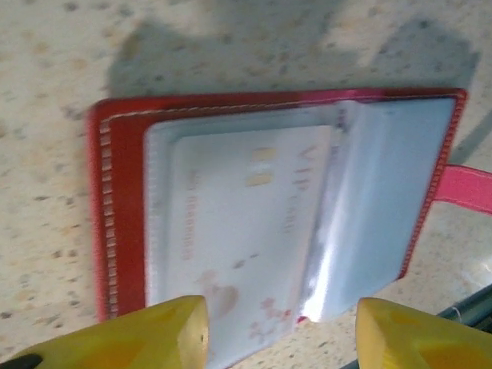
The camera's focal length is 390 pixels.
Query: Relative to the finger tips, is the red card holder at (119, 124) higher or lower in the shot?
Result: higher
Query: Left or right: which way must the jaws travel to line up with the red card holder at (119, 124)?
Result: left
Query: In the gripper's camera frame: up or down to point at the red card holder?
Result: up
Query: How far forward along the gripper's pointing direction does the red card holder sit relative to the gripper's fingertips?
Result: 0.013 m
